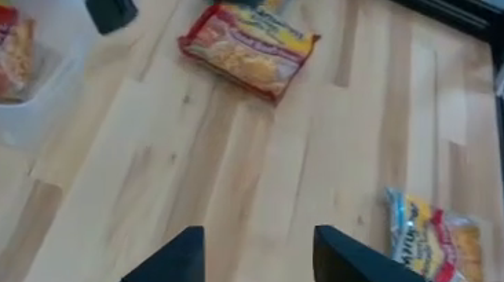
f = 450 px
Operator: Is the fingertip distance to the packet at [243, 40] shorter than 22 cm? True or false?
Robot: false
